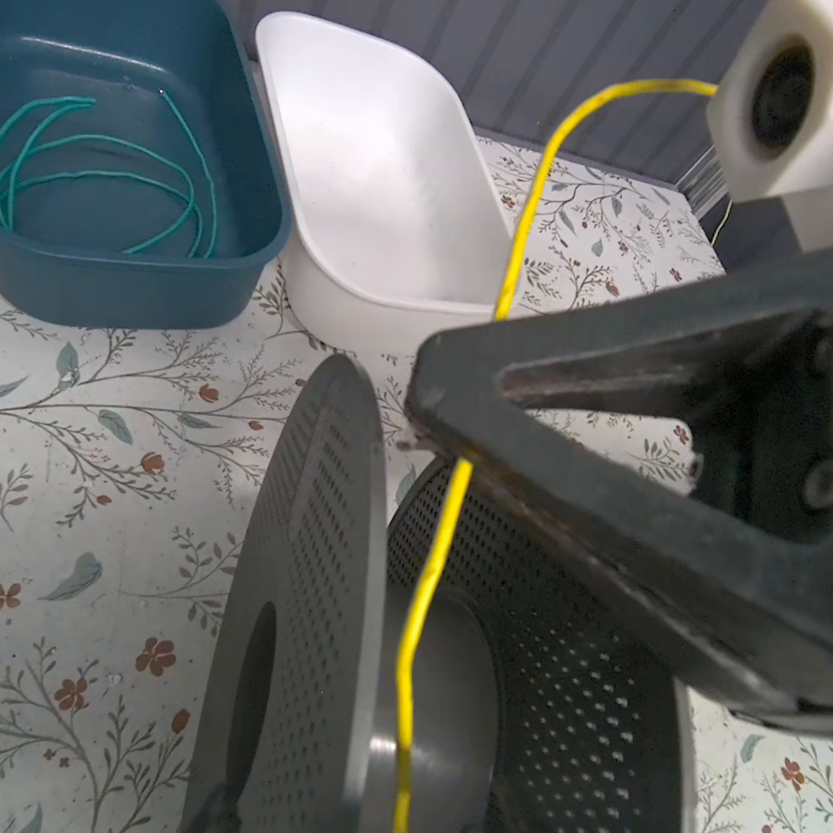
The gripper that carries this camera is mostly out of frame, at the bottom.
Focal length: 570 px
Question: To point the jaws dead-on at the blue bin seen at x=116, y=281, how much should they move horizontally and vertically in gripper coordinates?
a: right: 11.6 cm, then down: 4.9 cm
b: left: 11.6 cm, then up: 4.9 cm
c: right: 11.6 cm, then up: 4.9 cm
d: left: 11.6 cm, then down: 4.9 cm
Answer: b

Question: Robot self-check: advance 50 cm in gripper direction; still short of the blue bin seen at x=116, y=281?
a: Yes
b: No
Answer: b

